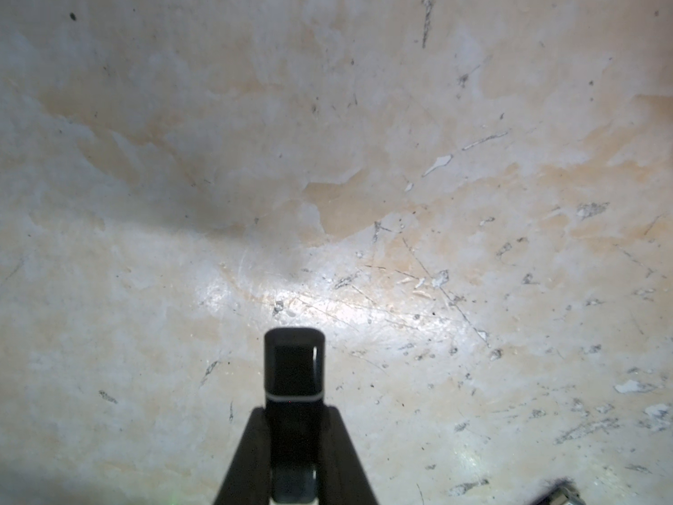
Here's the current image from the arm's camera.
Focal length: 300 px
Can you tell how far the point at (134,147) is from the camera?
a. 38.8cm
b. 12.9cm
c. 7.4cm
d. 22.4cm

b.

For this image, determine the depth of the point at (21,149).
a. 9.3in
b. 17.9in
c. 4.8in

c.

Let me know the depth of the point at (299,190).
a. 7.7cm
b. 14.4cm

b.

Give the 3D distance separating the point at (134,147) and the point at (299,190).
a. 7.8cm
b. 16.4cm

a.

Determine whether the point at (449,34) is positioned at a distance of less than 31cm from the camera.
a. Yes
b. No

a.

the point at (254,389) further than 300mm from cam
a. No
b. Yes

a.

